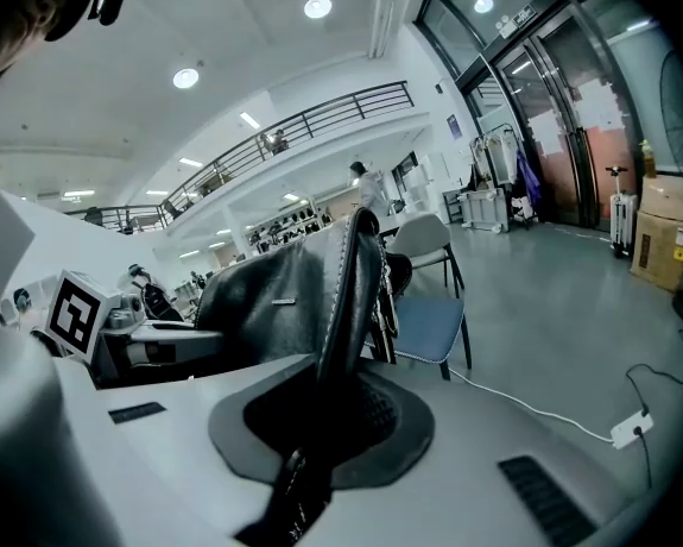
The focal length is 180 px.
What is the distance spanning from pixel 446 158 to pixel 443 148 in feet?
0.803

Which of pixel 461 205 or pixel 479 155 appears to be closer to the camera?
pixel 479 155

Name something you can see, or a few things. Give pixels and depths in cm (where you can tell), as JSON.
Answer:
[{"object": "bag", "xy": [273, 299]}, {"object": "chair", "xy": [432, 326], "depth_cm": 70.0}]

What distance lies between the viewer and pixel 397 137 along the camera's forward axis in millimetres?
3725

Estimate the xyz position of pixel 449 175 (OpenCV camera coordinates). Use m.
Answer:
(2.493, -2.193, 3.476)

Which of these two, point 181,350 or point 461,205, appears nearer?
point 181,350

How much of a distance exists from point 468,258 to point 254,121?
6.015 m

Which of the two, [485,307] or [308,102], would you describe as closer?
[485,307]

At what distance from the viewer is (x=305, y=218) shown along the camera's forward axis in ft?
14.383

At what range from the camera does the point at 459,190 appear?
302.2cm

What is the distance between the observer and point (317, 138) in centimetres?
327.8

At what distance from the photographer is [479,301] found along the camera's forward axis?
125.1 cm

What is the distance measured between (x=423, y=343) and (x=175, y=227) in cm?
639.7

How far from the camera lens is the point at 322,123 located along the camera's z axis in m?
3.390

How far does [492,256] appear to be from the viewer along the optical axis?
1767 millimetres

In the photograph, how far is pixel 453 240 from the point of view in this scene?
268.7 cm

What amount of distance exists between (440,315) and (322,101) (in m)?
4.927

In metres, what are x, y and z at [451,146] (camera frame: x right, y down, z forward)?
(2.326, -2.568, 2.941)
